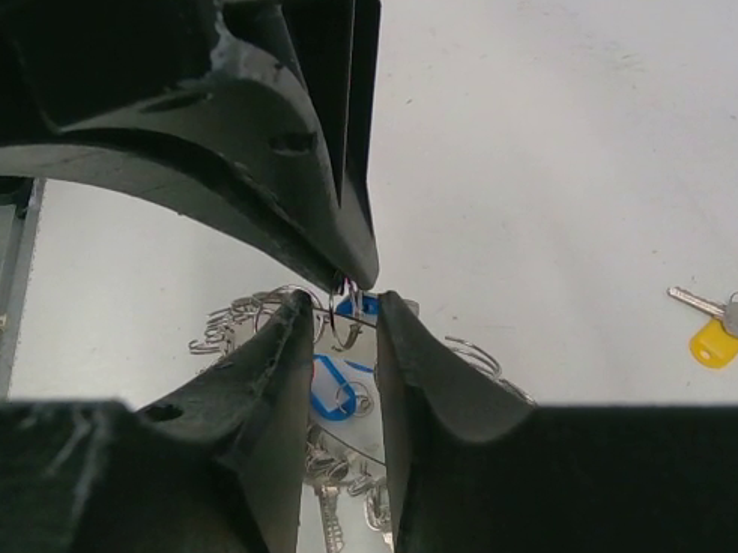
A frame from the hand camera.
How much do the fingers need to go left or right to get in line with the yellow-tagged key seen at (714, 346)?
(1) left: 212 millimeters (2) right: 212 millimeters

2

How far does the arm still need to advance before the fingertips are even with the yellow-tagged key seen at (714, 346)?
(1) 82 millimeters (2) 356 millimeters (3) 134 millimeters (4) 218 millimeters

1

